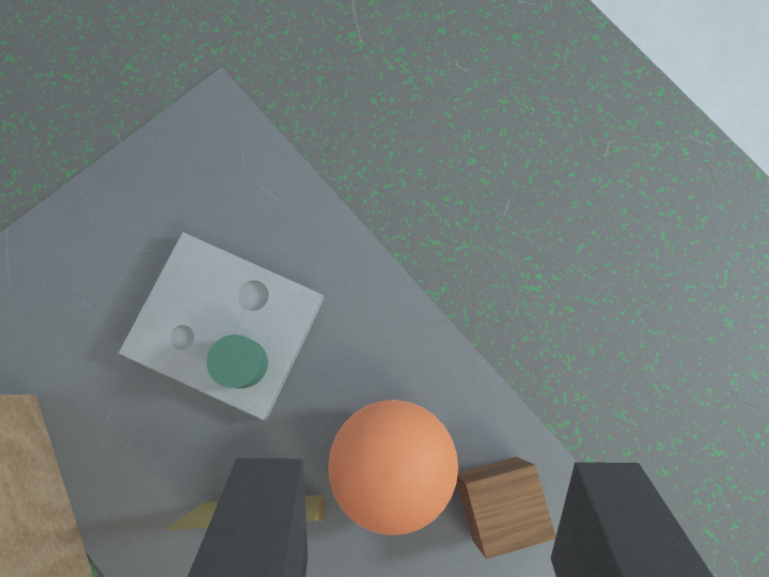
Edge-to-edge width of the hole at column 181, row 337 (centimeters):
1.2
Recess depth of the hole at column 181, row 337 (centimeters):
0.3
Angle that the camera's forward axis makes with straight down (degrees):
10
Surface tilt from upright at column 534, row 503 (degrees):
90
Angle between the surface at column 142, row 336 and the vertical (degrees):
90
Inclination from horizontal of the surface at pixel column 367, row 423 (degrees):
52
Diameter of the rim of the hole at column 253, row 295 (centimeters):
1.5
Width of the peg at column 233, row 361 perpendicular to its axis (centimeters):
2.3
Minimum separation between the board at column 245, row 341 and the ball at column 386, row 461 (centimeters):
3.6
